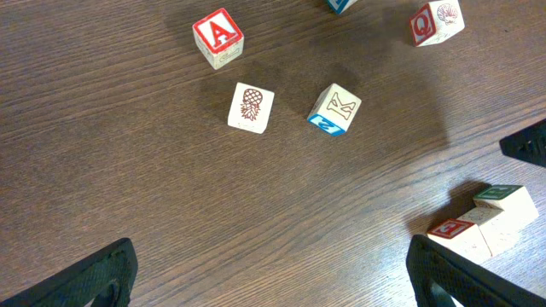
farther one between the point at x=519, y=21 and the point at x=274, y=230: The point at x=519, y=21.
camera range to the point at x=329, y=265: 246 mm.
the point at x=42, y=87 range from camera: 224 mm.
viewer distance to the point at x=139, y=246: 223 mm.
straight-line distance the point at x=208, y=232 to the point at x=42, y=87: 181 mm.
